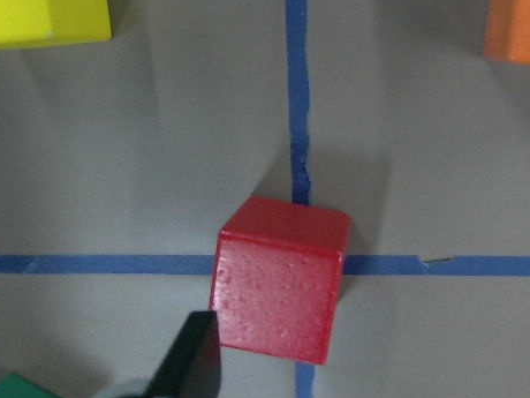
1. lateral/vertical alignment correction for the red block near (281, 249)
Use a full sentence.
Lining the jaws up with the red block near (281, 249) requires a translation of 34 millimeters to the left and 4 millimeters up.
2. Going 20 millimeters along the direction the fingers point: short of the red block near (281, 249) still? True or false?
true
